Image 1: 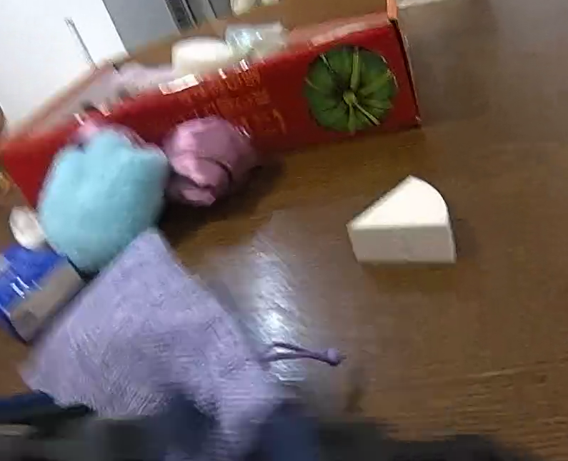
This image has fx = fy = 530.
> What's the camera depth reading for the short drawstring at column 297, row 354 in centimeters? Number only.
20.0
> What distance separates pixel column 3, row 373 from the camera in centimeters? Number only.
25.1
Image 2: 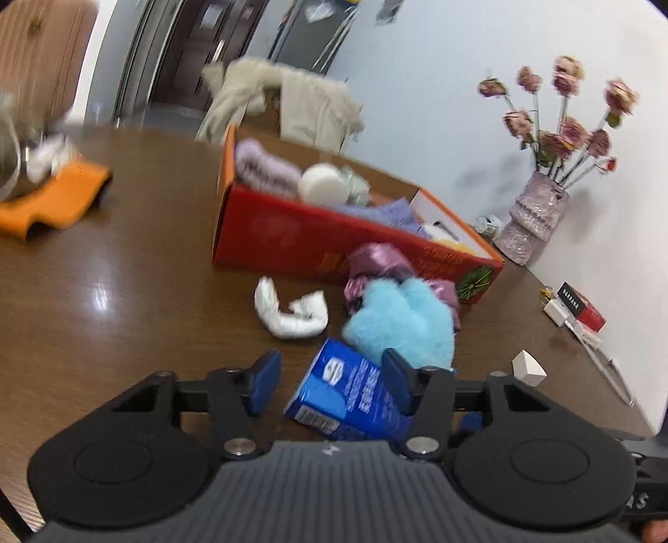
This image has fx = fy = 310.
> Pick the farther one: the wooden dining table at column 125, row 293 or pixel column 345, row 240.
pixel column 345, row 240
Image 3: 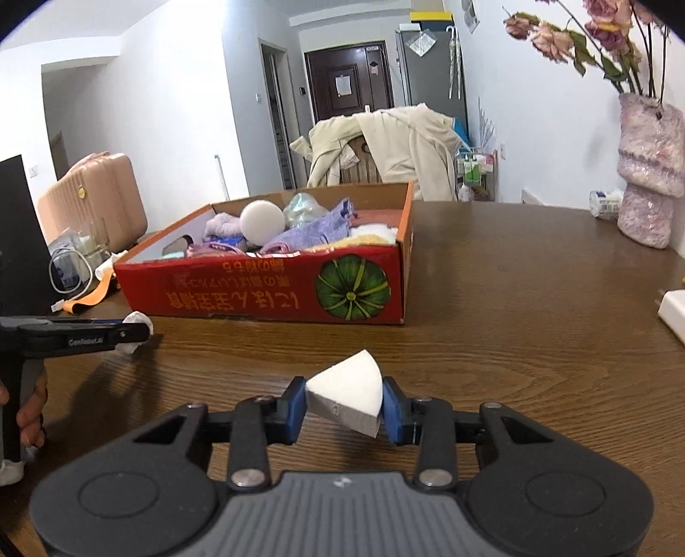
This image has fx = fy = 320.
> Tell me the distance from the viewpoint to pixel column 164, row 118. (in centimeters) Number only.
232.6
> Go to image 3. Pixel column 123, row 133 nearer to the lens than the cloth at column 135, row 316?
No
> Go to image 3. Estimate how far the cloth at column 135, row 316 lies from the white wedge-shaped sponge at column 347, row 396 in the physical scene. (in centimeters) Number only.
23.1
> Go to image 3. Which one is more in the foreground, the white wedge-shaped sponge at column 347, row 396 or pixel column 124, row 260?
white wedge-shaped sponge at column 347, row 396
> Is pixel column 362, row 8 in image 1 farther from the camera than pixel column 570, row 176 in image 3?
No
